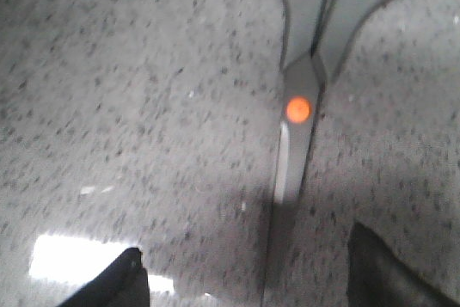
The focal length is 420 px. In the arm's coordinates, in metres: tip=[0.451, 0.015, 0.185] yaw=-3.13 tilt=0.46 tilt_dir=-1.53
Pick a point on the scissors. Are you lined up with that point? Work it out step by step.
Scissors: pixel (319, 35)
Where the gripper would land: (255, 249)
Offset right in the picture: about 0.030 m
Offset up in the picture: about 0.091 m
Picture right, in the arm's axes = (cos(yaw), sin(yaw)) = (cos(-3.13), sin(-3.13)) = (-1.000, -0.012)
Picture up, in the arm's axes = (-sin(yaw), cos(yaw)) = (0.012, -1.000)
Move = offset right * picture right + offset up * picture up = 0.030 * (-1.000, -0.012) + 0.091 * (0.012, -1.000) = (-0.029, -0.091) m
New position = tip + move = (0.451, 0.015) + (-0.029, -0.091) = (0.422, -0.076) m
Distance to move = sqrt((-0.029)^2 + (-0.091)^2) = 0.096 m
Lined up (within 0.02 m)? 0.096 >= 0.02, so no
